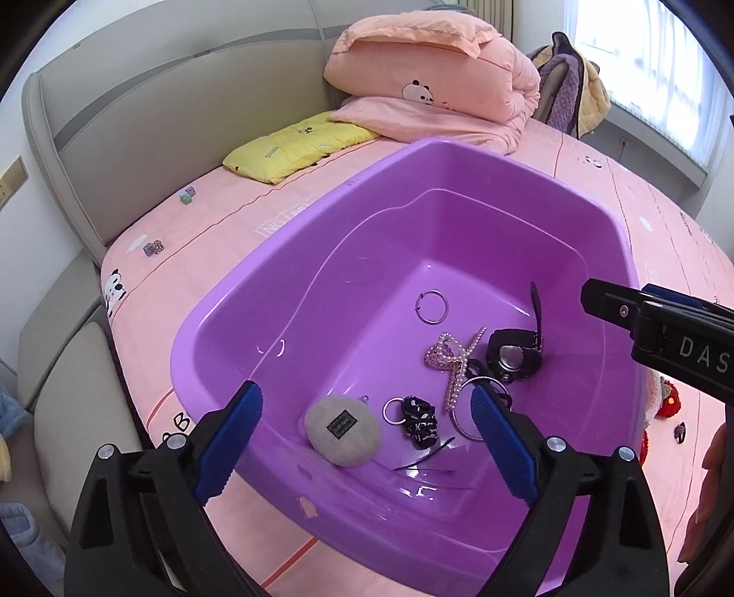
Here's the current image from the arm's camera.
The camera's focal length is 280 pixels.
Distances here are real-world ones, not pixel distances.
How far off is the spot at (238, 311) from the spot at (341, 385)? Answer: The distance is about 0.176 meters.
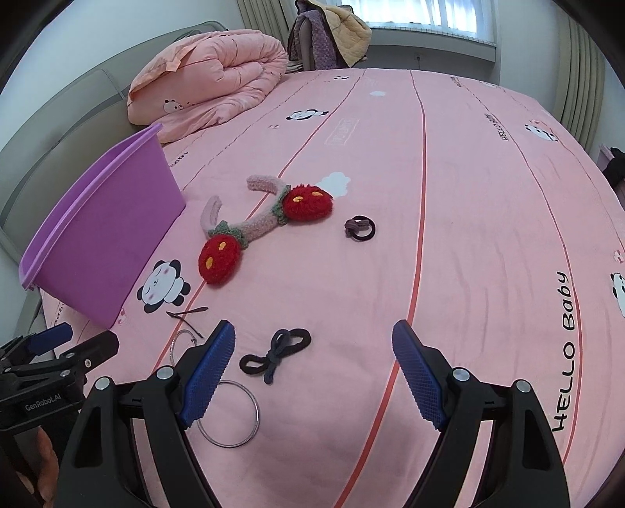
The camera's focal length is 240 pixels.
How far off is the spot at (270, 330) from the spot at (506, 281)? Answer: The distance is about 0.274 meters.
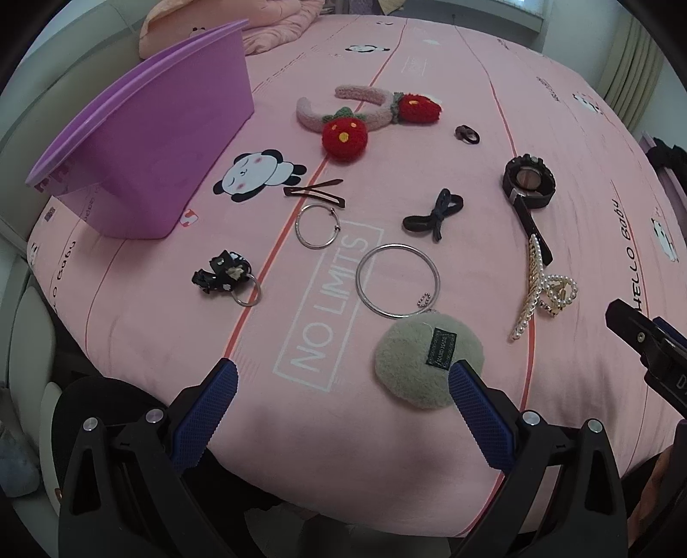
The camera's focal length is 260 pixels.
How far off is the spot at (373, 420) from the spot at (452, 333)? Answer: The distance is about 0.085 meters.
